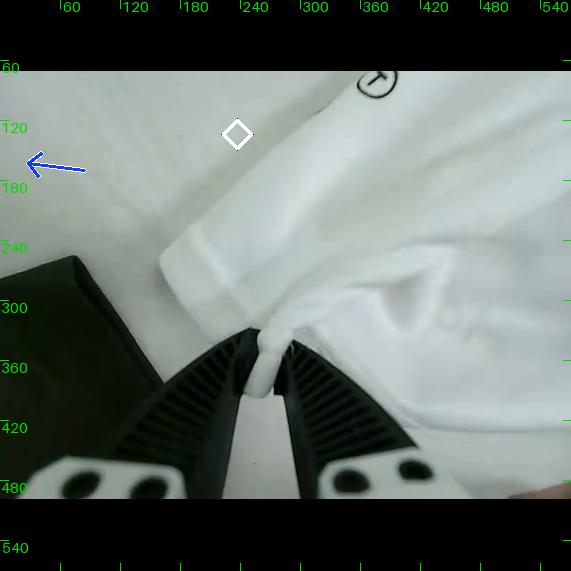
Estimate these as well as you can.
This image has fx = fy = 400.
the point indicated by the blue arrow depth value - 13.9 cm
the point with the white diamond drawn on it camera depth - 13.8 cm
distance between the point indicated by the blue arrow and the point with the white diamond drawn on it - 7.3 cm
